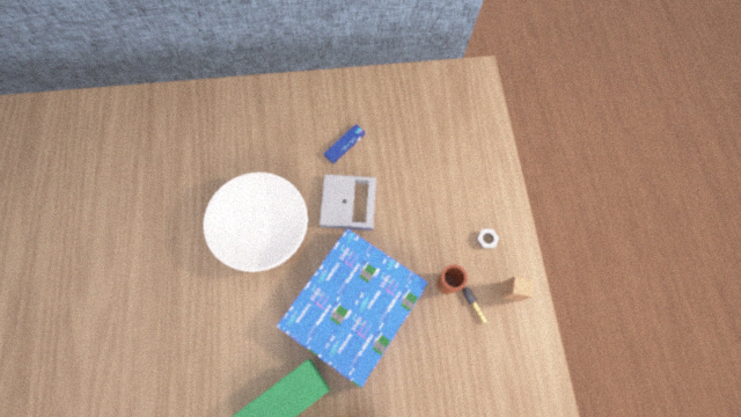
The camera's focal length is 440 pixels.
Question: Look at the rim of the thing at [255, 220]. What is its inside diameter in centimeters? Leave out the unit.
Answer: 13

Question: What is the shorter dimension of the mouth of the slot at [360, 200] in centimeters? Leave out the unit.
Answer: 2

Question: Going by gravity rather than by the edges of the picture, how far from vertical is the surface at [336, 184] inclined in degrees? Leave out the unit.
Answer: 90

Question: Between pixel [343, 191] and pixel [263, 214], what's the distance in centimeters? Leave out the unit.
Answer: 12

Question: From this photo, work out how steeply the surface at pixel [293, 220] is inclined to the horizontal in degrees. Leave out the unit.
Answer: 31

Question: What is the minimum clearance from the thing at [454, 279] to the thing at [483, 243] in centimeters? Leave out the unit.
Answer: 6

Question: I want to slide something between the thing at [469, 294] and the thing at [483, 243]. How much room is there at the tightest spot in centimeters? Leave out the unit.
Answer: 6

